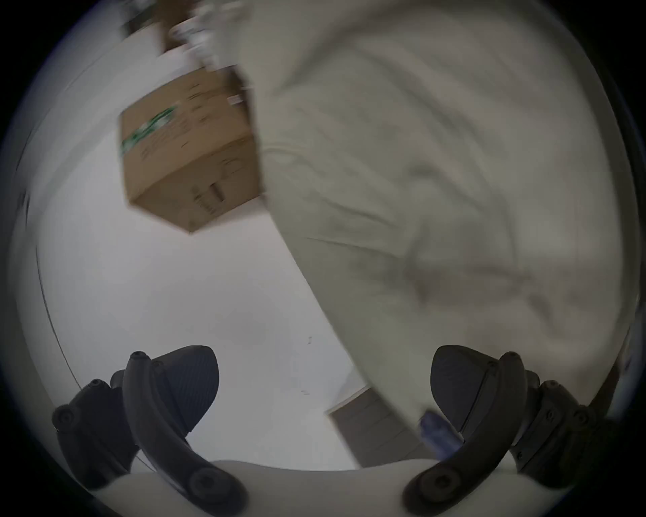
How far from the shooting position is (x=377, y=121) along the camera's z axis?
0.15m

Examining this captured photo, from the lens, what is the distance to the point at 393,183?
0.597 ft

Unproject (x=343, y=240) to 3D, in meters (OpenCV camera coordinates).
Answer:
(0.039, -0.034, 0.358)

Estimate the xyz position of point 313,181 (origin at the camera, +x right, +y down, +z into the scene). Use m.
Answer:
(-0.018, -0.147, 0.348)

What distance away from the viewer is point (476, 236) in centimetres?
12.6

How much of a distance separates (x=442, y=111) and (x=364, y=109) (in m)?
0.09

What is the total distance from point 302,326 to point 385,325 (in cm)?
86.1

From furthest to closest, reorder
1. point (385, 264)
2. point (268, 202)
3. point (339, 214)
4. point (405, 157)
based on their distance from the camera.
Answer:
point (268, 202) > point (339, 214) > point (385, 264) > point (405, 157)

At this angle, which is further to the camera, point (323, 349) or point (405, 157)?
point (323, 349)

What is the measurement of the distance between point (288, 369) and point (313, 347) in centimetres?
21.9

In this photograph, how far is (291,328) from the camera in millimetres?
1110

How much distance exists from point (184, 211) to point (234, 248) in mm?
382

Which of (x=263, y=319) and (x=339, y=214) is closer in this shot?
(x=339, y=214)

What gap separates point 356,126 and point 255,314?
3.559 ft

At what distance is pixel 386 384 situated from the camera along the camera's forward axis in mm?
518

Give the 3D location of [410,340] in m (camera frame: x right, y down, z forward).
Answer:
(0.152, 0.141, 0.289)

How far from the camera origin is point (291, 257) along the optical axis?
1131 mm

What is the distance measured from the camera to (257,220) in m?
1.09

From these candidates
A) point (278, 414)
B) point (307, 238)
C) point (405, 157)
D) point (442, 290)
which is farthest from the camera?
point (278, 414)

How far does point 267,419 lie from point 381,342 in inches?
48.81

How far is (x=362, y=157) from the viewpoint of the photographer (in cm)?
20.0

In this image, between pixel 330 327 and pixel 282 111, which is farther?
pixel 330 327

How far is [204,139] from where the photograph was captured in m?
0.46
